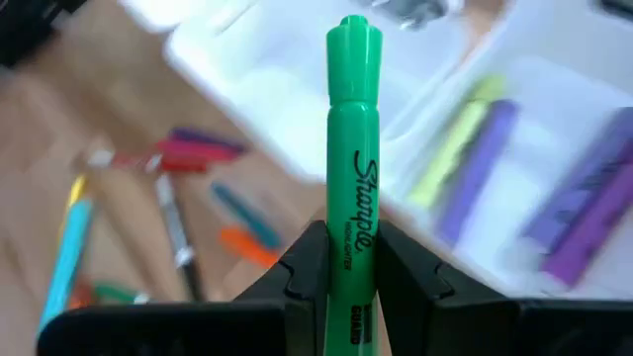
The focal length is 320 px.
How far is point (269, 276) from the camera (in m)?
0.067
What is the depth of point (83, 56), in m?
0.410
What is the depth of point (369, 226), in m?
0.094
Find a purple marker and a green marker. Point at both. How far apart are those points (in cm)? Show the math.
Purple marker: at (487, 148), depth ≈ 22.8 cm
Green marker: at (354, 40), depth ≈ 9.6 cm
Offset in the image plane ≈ 11.0 cm
Depth offset = 22.8 - 9.6 = 13.2 cm
Total distance = √(offset in the image plane² + depth offset²) = √(11.0² + 13.2²) = 17.2 cm
